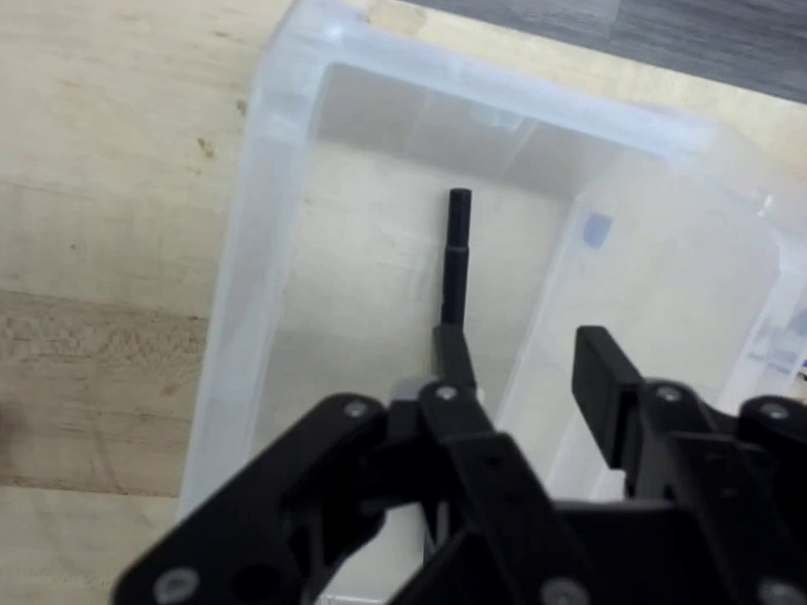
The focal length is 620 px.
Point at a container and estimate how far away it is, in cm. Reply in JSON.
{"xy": [649, 236], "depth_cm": 26.9}
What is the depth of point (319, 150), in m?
0.241
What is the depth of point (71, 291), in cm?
24.7
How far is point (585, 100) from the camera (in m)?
0.189
